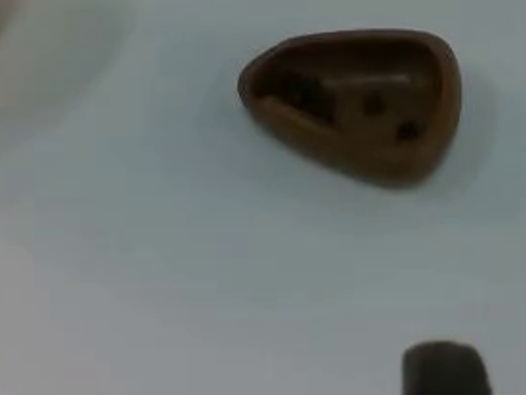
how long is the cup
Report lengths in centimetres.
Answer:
8.8
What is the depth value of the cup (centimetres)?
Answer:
48.7
